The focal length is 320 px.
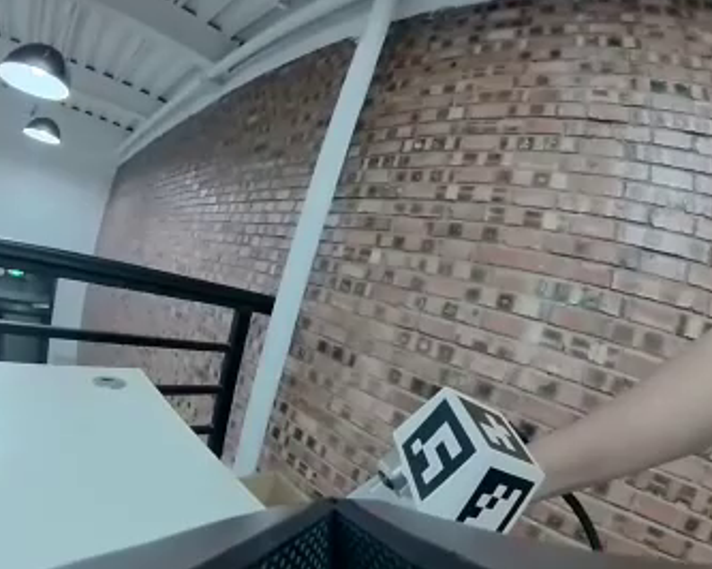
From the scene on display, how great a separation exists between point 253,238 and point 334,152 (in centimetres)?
69.6

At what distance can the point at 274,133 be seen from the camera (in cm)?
173.4

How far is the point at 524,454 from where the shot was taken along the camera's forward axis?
171 mm

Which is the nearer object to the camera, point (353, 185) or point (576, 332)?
point (576, 332)

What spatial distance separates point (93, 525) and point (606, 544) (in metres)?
0.995

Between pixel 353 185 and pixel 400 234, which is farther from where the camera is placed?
pixel 353 185

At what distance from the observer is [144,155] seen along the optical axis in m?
3.595

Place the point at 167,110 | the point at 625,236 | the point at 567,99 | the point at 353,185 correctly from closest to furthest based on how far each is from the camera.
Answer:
the point at 625,236 < the point at 567,99 < the point at 353,185 < the point at 167,110

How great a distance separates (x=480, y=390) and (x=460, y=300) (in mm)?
260

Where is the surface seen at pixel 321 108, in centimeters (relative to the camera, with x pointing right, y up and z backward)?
(-15.6, 87.1, -152.6)

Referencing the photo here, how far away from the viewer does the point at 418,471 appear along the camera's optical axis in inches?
7.03

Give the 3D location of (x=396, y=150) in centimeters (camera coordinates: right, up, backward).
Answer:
(15.2, 49.8, -118.9)

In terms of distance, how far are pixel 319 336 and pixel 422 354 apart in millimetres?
418

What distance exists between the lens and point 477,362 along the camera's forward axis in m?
0.843

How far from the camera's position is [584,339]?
0.705m

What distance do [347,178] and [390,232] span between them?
0.341 m

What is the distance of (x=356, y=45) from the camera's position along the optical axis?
4.907 feet

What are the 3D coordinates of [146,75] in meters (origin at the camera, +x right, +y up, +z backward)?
(-2.355, 2.552, -3.121)

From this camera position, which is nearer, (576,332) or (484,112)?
(576,332)

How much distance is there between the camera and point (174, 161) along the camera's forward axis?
271.3cm

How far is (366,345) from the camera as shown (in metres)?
1.065

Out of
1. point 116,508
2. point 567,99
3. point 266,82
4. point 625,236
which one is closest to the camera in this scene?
point 116,508

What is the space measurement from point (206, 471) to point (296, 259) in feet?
2.700
